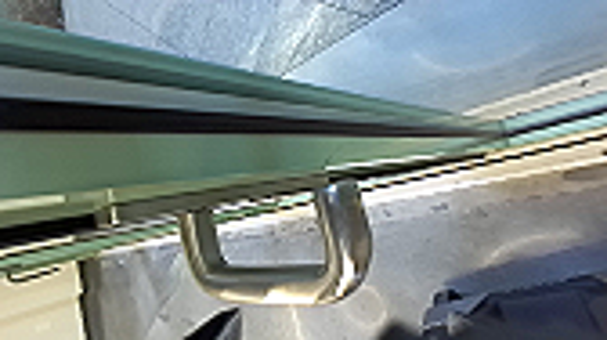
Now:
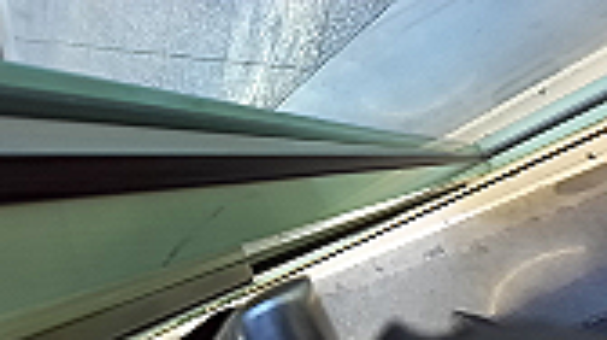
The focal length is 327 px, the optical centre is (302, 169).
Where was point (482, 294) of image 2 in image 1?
[471, 250]
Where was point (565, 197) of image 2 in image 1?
[570, 183]
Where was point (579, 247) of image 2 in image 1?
[567, 227]
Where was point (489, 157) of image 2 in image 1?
[511, 135]
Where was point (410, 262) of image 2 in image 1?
[415, 212]
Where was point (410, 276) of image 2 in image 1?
[412, 224]
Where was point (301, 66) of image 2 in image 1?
[359, 11]
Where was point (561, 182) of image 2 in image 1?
[569, 171]
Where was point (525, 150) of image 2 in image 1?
[547, 135]
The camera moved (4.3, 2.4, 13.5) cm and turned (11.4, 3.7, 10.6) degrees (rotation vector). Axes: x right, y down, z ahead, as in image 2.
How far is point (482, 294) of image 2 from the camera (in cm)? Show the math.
Match in image 1: (471, 250)
Lens distortion: small
Without the rotation = (471, 250) rotated by (-11.4, -3.7, -10.6) degrees = (473, 287)
Parallax in x = 473 - 482 = -9 px, too small to triangulate
Estimated depth ≈ 93.9 cm
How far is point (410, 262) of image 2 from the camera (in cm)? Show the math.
Match in image 1: (415, 212)
Lens distortion: small
Without the rotation = (415, 212) rotated by (-11.4, -3.7, -10.6) degrees = (408, 258)
Parallax in y = 258 - 262 = -4 px, too small to triangulate
Estimated depth ≈ 106.5 cm
